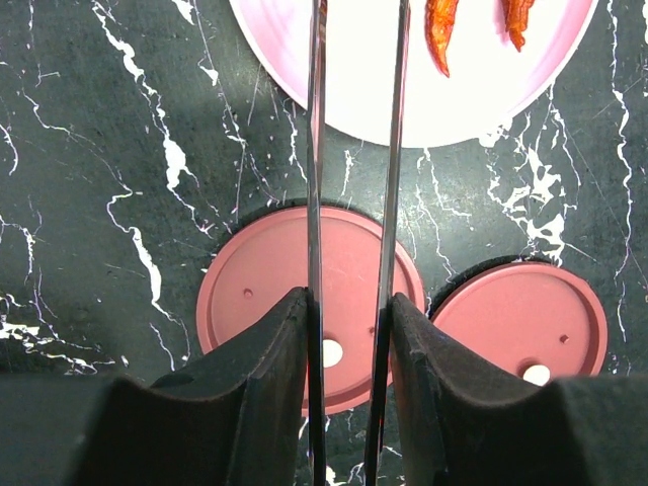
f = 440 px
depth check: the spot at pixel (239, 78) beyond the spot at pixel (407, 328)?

yes

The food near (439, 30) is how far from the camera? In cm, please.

about 23.7 cm

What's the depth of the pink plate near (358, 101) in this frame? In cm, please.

about 24.3 cm

